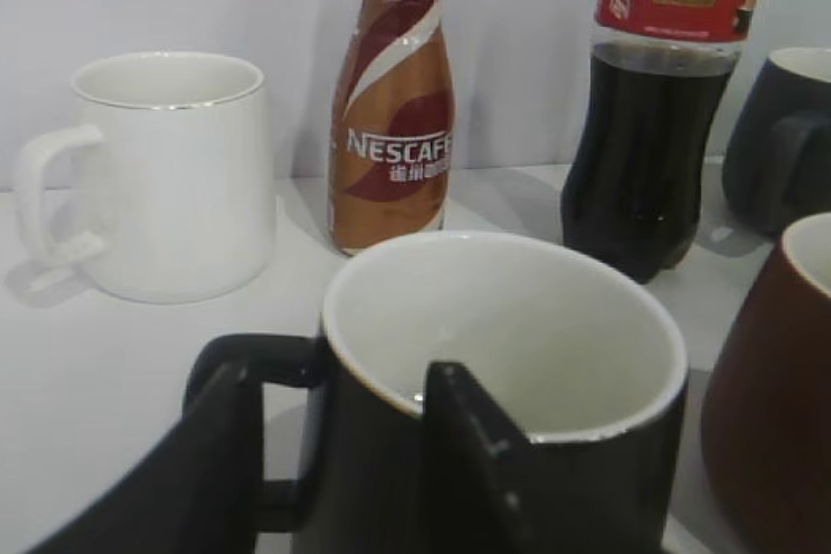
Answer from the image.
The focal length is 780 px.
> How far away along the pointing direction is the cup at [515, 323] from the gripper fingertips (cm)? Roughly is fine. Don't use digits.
Eight centimetres.
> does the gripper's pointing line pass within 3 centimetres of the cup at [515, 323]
No.
